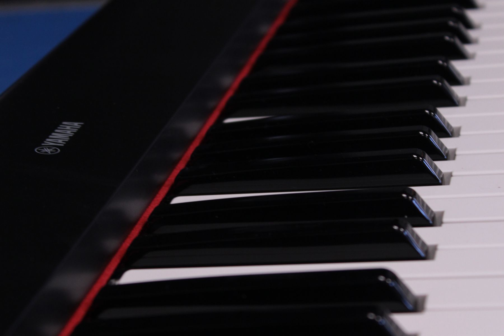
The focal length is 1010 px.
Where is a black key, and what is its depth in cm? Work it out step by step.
Pixel: (265, 291)
Edge pixels: (96, 296), (408, 289)
Apparent size = sqrt((408 - 96)^2 + (296 - 289)^2) = 312 px
True size: about 8.8 cm
Distance from the camera = focal length * true size / apparent size = 1010 * 8.8 / 312 = 28.5 cm
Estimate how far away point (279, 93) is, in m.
0.400
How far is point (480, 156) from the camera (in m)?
0.339
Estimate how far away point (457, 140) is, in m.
0.352
